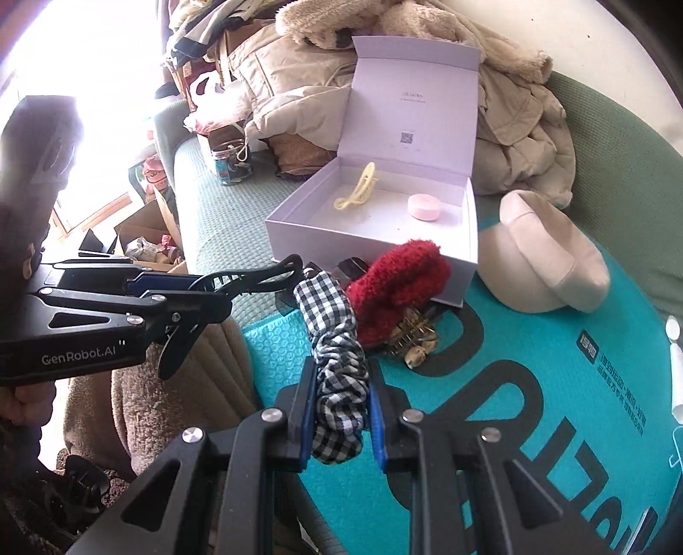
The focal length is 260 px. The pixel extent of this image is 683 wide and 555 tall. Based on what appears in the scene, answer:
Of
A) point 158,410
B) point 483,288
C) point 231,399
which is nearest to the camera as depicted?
point 158,410

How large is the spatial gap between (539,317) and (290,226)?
306 mm

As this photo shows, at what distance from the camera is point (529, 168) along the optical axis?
0.354 meters

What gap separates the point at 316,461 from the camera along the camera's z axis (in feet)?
0.559

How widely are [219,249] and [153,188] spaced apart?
3.759ft

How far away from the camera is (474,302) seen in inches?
10.38

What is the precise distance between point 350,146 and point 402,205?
5.44 inches

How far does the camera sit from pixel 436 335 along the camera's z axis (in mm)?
206

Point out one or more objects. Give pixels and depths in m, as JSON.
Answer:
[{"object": "red fluffy scrunchie", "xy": [393, 290], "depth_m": 0.194}, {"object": "checked scrunchie", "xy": [337, 354], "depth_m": 0.104}]

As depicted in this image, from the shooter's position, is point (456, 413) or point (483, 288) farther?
point (483, 288)

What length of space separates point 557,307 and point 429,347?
0.614 ft

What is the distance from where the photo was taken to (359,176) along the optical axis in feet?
1.377

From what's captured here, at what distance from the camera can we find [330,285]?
0.133 meters

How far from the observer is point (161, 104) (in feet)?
2.600

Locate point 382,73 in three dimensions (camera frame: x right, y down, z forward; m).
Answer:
(0.078, -0.400, 0.343)

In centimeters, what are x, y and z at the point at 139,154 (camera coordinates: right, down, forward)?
(-101.4, -71.1, 89.1)

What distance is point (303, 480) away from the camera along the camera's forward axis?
16.0cm
